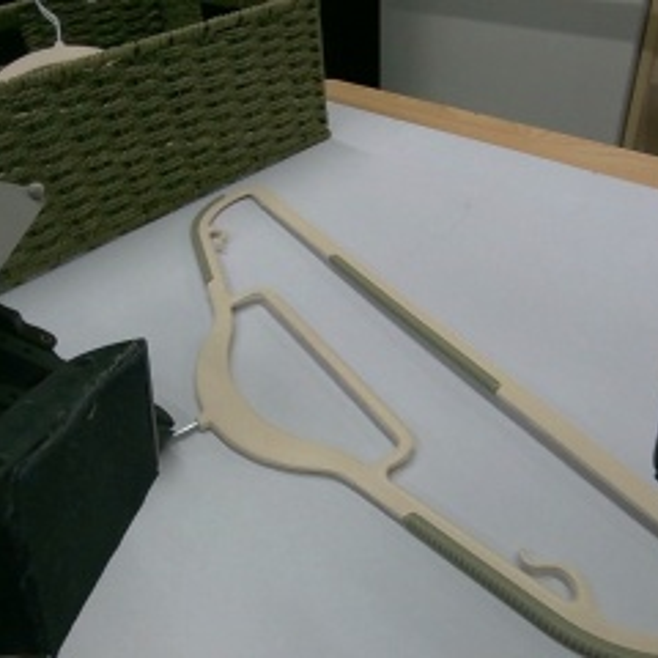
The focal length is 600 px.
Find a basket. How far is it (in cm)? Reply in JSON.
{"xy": [132, 127], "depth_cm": 41.0}
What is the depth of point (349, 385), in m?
0.297
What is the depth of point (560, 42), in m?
1.394
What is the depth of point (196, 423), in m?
0.287
